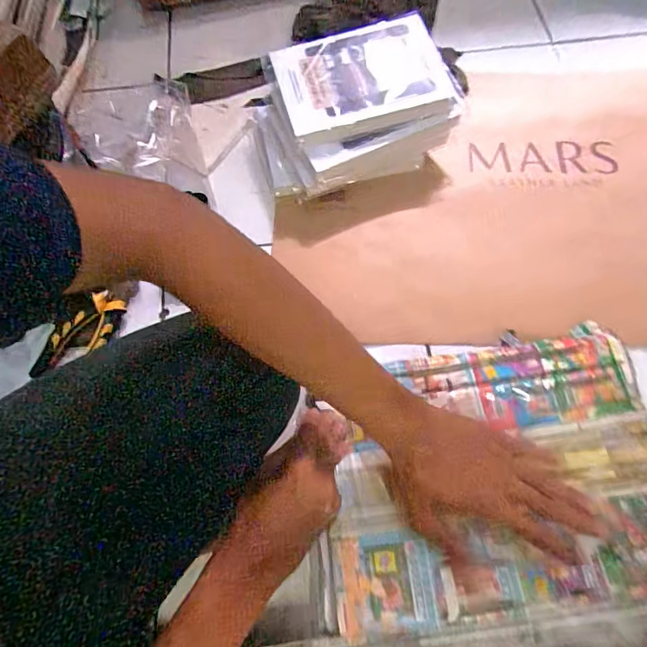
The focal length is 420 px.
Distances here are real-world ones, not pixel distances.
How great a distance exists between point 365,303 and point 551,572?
0.319 m

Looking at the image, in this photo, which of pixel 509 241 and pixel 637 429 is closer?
pixel 637 429

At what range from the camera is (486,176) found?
0.548m

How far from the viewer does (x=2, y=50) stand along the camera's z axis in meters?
0.321

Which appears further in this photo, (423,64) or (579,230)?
(579,230)

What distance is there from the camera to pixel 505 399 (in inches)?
16.69

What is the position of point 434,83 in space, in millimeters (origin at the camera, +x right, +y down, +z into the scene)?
(132, -286, 477)

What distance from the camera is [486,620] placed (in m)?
0.372

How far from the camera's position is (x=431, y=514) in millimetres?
386

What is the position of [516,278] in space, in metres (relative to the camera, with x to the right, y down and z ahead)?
(0.249, -0.060, 0.532)

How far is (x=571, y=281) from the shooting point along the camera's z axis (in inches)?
20.67

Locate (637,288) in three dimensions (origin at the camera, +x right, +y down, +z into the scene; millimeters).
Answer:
(390, -46, 508)

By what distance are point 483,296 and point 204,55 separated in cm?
71.7

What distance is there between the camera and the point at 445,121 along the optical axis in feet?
1.637

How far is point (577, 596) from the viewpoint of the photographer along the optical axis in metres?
0.372

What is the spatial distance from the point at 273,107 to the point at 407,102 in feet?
0.580

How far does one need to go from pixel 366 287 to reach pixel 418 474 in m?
0.233

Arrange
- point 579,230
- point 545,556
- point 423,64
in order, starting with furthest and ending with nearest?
point 579,230 → point 423,64 → point 545,556

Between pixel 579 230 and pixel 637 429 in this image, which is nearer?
pixel 637 429

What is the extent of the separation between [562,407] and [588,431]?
3.1 centimetres

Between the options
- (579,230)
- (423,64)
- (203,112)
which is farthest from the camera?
(203,112)

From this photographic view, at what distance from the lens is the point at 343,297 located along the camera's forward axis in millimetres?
523

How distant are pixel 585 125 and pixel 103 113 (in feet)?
2.208
